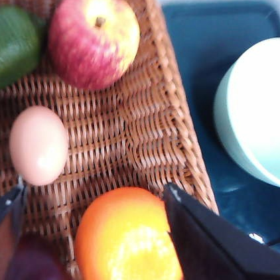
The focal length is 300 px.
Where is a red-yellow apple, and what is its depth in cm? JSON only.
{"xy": [94, 39], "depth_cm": 20.9}
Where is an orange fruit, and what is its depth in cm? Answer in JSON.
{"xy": [126, 235], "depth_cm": 19.8}
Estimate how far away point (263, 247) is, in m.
0.080
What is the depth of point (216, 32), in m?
0.335
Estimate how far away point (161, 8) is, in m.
0.322
